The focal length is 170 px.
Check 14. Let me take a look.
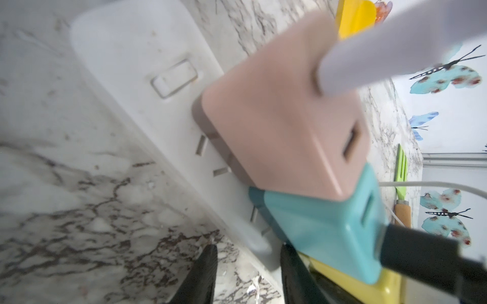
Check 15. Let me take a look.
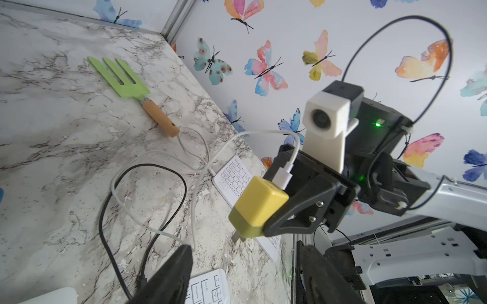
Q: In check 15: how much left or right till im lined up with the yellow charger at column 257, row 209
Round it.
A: Right by 1cm
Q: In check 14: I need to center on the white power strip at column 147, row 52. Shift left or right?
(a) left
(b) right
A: a
